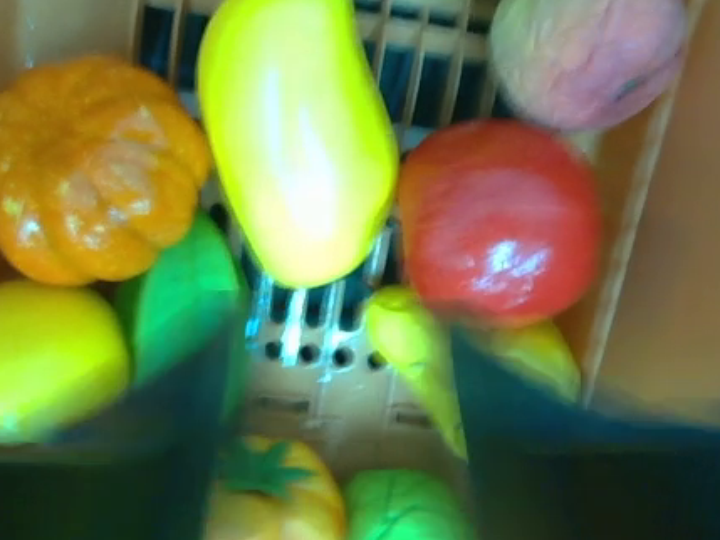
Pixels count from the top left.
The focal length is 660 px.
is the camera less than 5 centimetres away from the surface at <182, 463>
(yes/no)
No.
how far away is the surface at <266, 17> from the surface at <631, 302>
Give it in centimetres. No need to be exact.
17 centimetres.
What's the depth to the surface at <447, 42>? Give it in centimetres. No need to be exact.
27 centimetres.
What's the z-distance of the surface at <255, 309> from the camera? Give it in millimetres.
292 millimetres.
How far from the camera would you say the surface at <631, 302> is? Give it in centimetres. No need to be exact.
26 centimetres.
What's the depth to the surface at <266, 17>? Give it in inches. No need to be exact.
8 inches.
